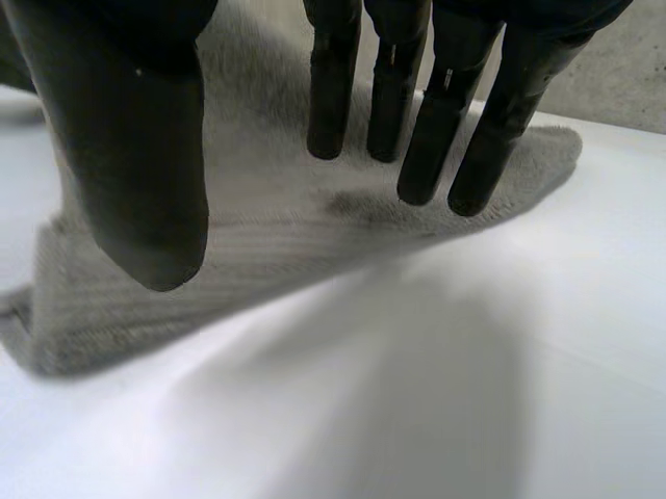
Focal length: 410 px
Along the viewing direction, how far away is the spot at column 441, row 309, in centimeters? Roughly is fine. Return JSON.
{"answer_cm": 25}
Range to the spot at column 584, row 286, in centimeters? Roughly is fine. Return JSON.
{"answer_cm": 27}
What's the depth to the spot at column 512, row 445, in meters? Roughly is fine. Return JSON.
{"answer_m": 0.19}
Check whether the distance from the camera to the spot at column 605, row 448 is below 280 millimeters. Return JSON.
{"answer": true}
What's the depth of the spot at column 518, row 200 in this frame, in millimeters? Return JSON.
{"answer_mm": 359}
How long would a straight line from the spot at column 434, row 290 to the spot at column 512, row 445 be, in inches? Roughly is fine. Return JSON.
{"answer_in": 4}
